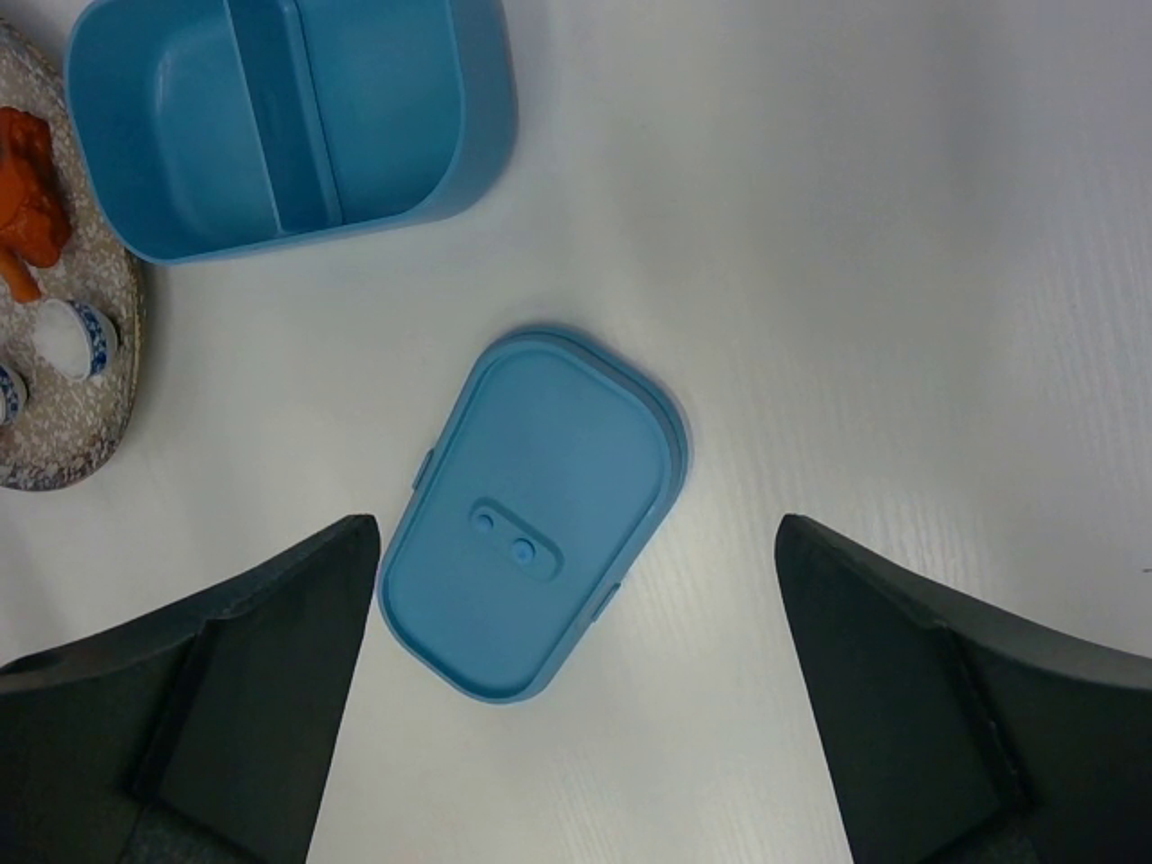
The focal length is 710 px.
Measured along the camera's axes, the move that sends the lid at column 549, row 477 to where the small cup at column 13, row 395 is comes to 31.3 cm left, 4.2 cm up and 10.2 cm forward.
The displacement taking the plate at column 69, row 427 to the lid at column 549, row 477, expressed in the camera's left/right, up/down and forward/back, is 28.5 cm right, 2.3 cm down and 10.8 cm back.
